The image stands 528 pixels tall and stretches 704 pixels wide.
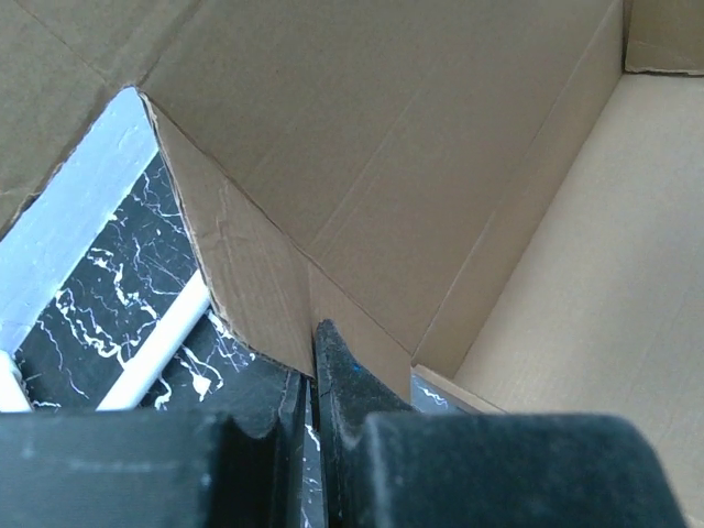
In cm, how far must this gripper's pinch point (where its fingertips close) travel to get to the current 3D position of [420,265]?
8.5

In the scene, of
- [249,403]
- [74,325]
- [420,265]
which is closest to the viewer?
[249,403]

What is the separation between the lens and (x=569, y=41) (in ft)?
0.851

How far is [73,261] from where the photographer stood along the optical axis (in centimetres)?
51.6

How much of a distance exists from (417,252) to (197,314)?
0.244 m

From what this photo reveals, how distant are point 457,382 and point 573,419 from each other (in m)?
0.265

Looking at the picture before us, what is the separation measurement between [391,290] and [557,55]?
6.20 inches

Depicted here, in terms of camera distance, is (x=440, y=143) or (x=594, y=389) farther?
(x=594, y=389)

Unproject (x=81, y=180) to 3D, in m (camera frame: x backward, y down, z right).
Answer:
(-0.490, -0.089, -0.290)

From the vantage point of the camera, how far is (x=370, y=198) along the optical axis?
0.176 m

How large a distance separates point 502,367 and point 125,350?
333 millimetres

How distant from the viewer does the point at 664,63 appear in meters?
0.310

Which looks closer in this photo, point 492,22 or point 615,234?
point 492,22

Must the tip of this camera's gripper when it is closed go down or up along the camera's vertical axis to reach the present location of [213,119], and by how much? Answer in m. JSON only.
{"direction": "up", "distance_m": 0.056}

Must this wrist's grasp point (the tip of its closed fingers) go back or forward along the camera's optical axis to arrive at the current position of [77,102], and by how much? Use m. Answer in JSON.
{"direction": "back", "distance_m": 0.057}

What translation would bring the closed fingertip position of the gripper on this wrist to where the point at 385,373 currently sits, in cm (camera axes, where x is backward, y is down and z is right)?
(-4.8, 2.6, 2.6)

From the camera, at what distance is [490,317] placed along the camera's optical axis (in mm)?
298

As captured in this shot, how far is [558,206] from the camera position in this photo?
31.1 centimetres

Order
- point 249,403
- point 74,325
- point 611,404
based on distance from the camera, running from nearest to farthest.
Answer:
point 249,403 < point 611,404 < point 74,325

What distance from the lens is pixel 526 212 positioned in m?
0.290

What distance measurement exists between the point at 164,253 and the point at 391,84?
14.18 inches

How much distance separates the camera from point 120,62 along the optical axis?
0.314 ft

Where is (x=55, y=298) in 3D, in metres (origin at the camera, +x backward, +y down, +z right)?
(-0.508, 0.039, -0.333)

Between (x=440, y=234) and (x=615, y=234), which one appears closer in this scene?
(x=440, y=234)

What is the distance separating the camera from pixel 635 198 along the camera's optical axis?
0.295m

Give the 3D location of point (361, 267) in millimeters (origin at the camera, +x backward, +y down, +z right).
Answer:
(-185, 1, 3)

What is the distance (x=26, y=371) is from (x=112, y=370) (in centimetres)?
13.6
